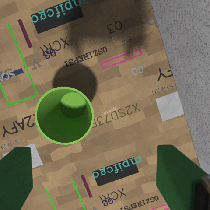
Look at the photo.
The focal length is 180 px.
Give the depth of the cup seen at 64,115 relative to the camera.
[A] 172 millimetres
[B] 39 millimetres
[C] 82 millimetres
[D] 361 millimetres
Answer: D
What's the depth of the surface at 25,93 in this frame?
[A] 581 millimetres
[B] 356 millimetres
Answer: B
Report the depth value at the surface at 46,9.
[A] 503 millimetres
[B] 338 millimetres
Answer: B
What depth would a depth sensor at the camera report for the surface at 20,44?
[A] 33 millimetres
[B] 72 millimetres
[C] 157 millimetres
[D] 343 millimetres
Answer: D
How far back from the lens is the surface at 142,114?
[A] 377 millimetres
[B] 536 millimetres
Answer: A
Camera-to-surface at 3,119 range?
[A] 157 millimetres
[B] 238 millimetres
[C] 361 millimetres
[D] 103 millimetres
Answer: C
